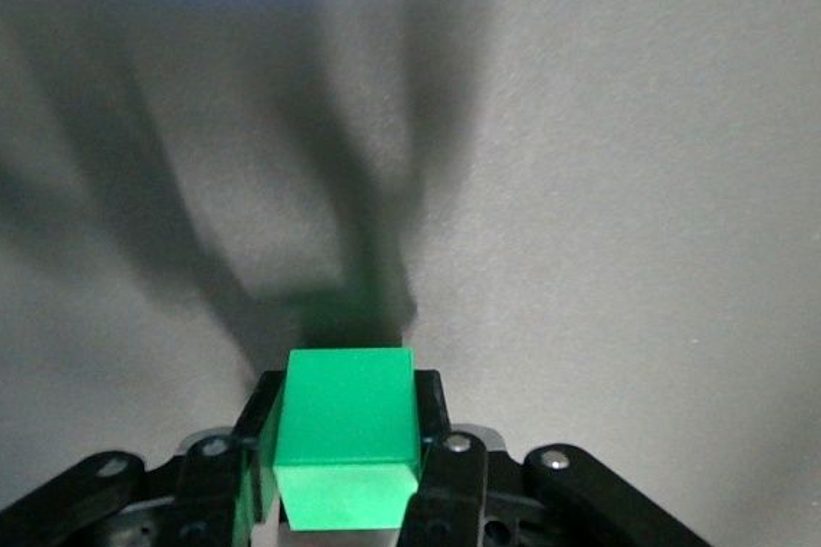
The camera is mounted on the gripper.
Is the green cube at (348, 443) more than 0.02 meters wide, edge to edge? Return a boolean.
=> true
The green cube at (348, 443) is how far from the camera?
=> ~0.131 meters
